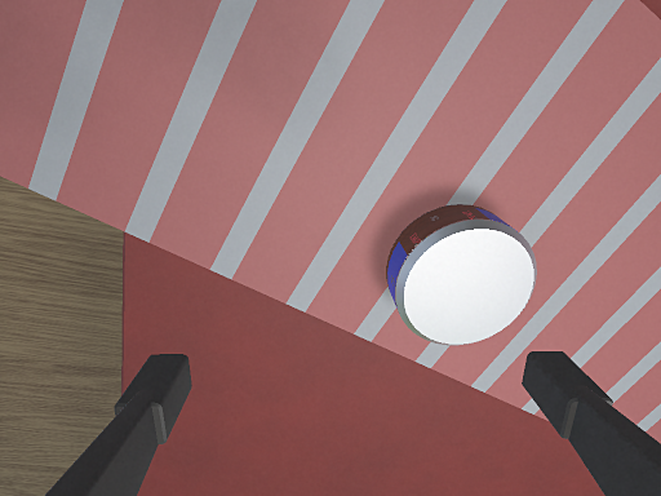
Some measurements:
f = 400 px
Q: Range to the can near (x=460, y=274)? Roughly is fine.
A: 0.23 meters or so.
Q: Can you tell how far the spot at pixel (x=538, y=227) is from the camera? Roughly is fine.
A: It's 0.26 meters away.
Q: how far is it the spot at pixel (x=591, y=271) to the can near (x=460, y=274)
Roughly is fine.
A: Straight line: 0.12 meters.
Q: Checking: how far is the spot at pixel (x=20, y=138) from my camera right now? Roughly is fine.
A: Around 0.21 meters.
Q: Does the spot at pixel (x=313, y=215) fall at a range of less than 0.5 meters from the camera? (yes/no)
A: Yes.
